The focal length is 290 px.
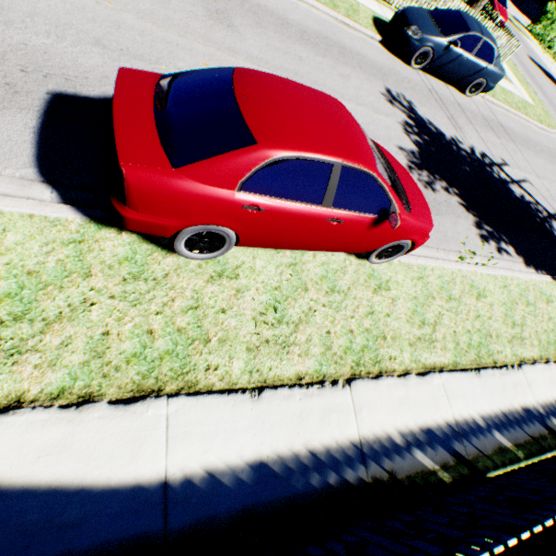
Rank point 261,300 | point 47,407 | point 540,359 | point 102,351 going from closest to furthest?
1. point 47,407
2. point 102,351
3. point 261,300
4. point 540,359

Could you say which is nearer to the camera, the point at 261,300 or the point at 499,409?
the point at 261,300

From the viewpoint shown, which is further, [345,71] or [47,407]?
[345,71]

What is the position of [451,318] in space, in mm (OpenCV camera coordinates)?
(3100, 722, 5354)

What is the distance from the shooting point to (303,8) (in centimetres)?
879

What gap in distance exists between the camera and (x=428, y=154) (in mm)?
8128

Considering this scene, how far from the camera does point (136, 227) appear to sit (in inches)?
117

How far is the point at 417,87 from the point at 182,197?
422 inches

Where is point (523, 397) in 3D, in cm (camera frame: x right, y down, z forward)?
(431, 210, 528)

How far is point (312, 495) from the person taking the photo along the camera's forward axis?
309cm

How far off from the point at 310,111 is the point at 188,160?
1.53 metres

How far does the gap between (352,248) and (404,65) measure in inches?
387

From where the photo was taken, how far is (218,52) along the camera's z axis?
234 inches

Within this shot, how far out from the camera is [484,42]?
10.4 meters

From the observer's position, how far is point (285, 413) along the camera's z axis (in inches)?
131

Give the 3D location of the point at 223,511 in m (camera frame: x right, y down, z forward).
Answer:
(-0.51, 2.16, 2.70)

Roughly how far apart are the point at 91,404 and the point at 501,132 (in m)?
15.6

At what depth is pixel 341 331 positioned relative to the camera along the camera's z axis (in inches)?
164

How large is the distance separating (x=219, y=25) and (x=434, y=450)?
8838 mm

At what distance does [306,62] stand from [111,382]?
26.9ft

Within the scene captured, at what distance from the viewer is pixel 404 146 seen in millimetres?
7698

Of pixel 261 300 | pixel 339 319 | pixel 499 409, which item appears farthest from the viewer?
pixel 499 409

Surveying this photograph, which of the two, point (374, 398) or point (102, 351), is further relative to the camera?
point (374, 398)
